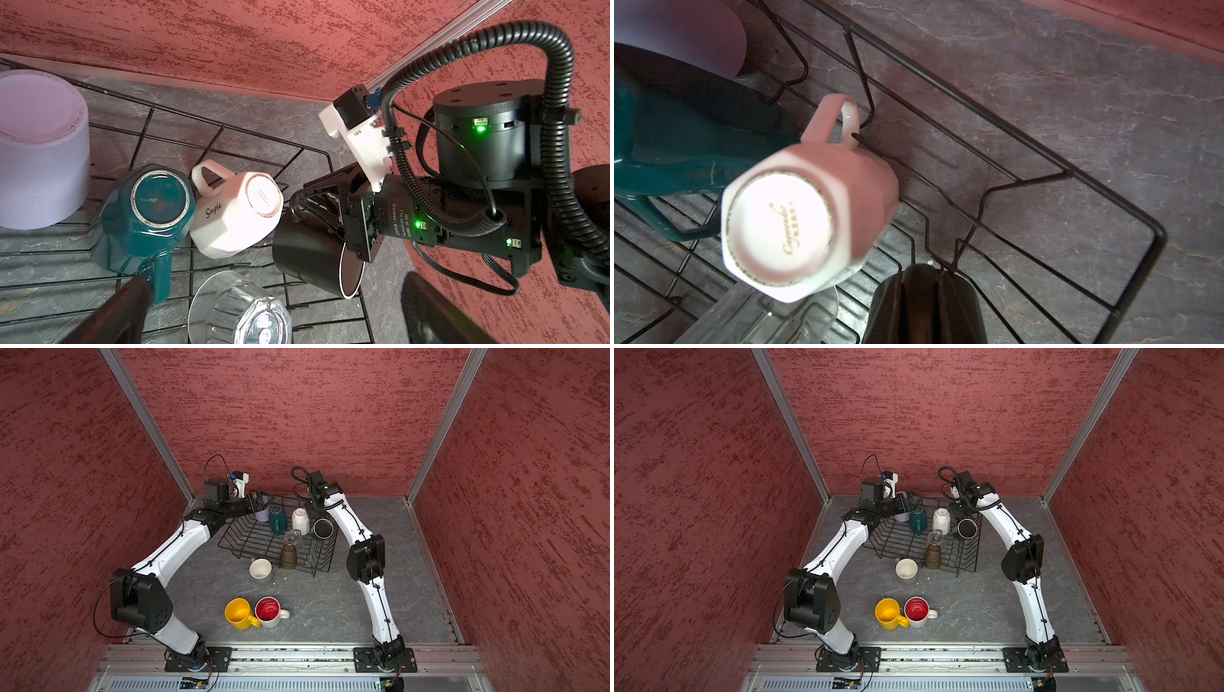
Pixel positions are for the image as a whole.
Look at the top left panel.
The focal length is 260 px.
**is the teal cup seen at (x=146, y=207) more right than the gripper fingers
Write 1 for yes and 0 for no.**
0

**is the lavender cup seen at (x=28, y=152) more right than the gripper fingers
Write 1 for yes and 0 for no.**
0

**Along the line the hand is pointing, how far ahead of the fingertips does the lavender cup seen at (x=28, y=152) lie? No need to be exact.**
9 centimetres

